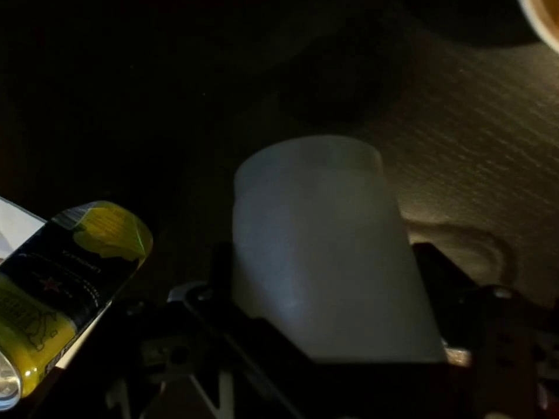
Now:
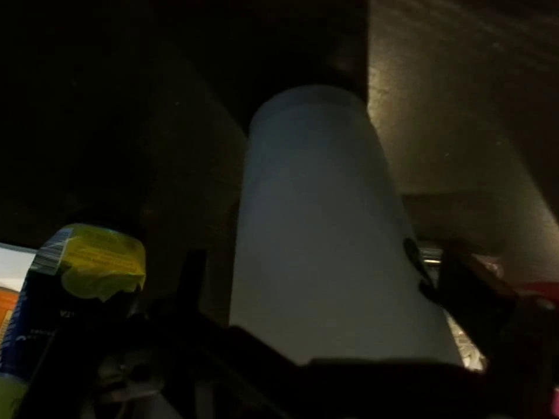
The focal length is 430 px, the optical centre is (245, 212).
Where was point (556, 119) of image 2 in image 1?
[529, 150]
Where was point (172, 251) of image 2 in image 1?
[177, 253]
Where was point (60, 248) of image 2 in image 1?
[81, 213]
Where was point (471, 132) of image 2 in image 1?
[451, 155]
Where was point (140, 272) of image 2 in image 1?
[143, 252]
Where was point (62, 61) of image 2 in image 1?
[128, 47]
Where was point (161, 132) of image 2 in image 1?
[188, 119]
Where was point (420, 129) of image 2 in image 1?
[405, 145]
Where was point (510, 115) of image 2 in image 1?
[485, 140]
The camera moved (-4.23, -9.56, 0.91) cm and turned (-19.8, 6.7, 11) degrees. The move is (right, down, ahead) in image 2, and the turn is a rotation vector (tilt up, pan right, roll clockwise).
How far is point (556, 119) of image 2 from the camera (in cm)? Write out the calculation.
Match in image 1: (529, 150)
Lens distortion: small
With the camera's turn undone = (529, 150) rotated by (19.8, -6.7, -11) degrees = (462, -60)
Shift in y = -60 - 119 = -179 px
Pixels from centre = -60 - 212 = -272 px
Depth = (focal length * move down - pixels from centre * move ahead) / shift = (430 * (-9.56) - (-272) * 0.91) / (-179) = (-4110.8 - (-247.52)) / (-179) = -3863.28 / (-179) = 21.6 cm
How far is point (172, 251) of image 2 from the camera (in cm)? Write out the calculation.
Match in image 1: (177, 253)
Lens distortion: small
With the camera's turn undone = (177, 253) rotated by (19.8, -6.7, -11) degrees = (117, 120)
Shift in y = 120 - 251 = -131 px
Pixels from centre = 120 - 212 = -92 px
Depth = (focal length * move down - pixels from centre * move ahead) / shift = (430 * (-9.56) - (-92) * 0.91) / (-131) = (-4110.8 - (-83.72)) / (-131) = -4027.08 / (-131) = 30.7 cm
